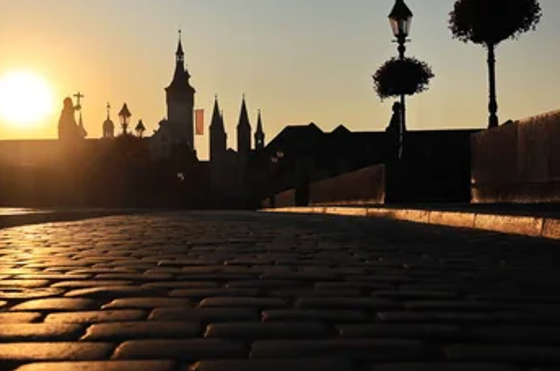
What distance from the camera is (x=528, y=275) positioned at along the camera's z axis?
19.6ft

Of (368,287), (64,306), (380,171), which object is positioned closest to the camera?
(64,306)

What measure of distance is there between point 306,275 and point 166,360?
3.17 metres

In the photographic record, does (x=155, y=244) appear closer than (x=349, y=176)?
Yes

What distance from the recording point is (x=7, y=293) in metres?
5.18

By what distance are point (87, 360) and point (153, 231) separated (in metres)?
9.54

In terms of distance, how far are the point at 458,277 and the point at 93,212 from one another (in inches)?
653

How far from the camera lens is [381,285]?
5.64 m

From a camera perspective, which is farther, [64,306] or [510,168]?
[510,168]

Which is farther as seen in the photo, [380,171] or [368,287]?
[380,171]

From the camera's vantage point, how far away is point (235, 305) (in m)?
4.68

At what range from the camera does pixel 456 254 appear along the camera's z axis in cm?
779

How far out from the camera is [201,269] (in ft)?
22.3

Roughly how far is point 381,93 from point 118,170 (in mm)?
47713

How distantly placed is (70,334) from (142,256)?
435cm

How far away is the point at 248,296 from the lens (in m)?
5.01

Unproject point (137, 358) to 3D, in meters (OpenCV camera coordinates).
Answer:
(-0.49, 0.59, 3.20)

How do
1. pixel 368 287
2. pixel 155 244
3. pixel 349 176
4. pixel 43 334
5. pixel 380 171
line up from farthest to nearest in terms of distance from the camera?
1. pixel 349 176
2. pixel 380 171
3. pixel 155 244
4. pixel 368 287
5. pixel 43 334

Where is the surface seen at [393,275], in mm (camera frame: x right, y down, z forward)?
(746, 596, 6231)

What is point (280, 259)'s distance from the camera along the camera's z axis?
765 cm

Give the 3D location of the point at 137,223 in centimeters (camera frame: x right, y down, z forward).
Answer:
(-244, 66, 1592)

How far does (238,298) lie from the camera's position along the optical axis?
16.2ft

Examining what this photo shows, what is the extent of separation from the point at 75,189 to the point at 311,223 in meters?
62.1
